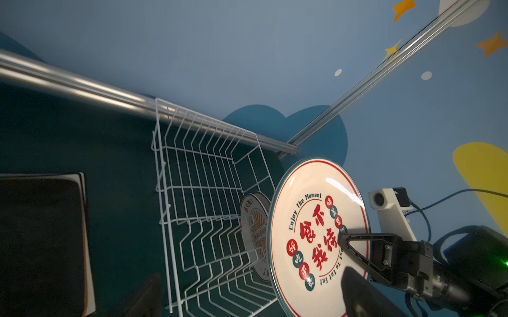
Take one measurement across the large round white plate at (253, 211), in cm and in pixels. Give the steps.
Physical size ~ 18.9 cm
Edge pixels: (253, 194), (256, 273)
Size in the image = sqrt((256 - 253)**2 + (273 - 194)**2) = 79 px
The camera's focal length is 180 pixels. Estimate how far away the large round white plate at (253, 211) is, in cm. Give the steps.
Depth = focal length * physical size / size in the image = 180 * 18.9 / 79 = 43.1 cm
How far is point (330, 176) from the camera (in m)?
0.250
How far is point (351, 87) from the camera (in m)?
0.697
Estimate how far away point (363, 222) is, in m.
0.272
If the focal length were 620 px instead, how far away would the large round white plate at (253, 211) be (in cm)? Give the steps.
Depth = focal length * physical size / size in the image = 620 * 18.9 / 79 = 148.3 cm
